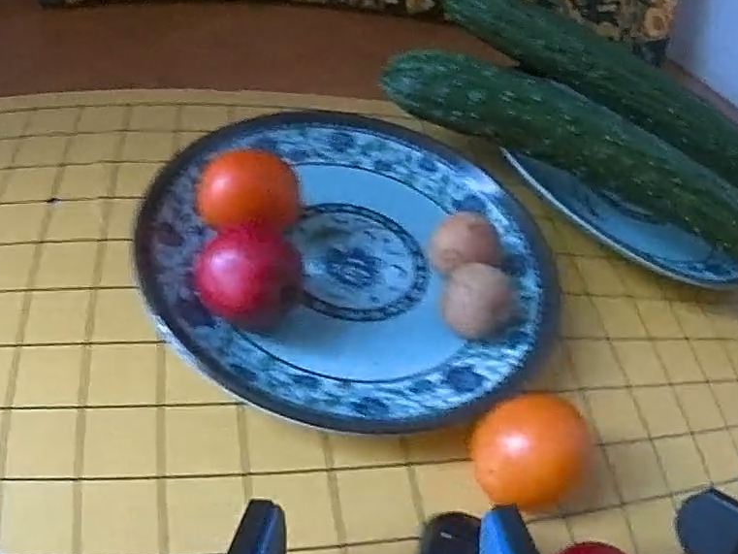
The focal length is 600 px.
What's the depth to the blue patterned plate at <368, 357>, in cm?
About 18.6 cm.

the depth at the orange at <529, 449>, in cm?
About 15.3 cm.

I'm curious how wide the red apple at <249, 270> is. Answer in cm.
About 3.0 cm.

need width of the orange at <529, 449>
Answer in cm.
About 3.4 cm.

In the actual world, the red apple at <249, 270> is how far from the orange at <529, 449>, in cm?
About 9.0 cm.

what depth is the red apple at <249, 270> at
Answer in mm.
About 159 mm.

